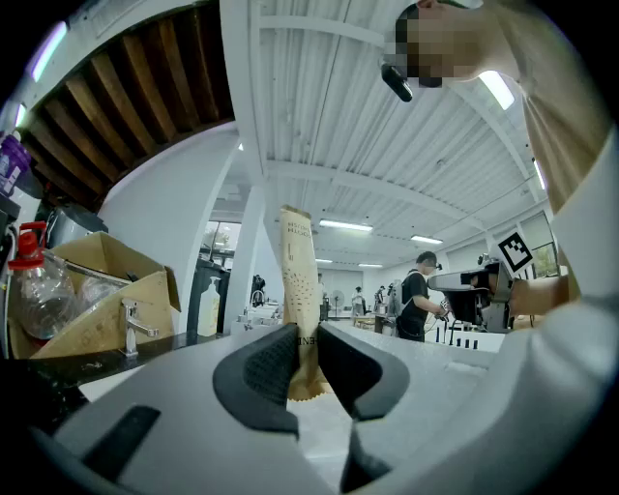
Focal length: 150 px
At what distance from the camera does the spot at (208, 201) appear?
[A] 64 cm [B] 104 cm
[B] 104 cm
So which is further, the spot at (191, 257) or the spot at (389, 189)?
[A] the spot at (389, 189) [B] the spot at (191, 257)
[A] the spot at (389, 189)
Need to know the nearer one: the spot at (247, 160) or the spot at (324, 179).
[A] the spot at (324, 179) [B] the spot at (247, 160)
[B] the spot at (247, 160)
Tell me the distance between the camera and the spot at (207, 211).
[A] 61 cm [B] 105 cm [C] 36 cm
[B] 105 cm
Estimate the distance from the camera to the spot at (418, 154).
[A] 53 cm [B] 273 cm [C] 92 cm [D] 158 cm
[D] 158 cm
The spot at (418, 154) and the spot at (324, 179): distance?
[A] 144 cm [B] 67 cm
[A] 144 cm
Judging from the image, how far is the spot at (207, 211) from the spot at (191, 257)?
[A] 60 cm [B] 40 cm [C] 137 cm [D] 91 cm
[B] 40 cm
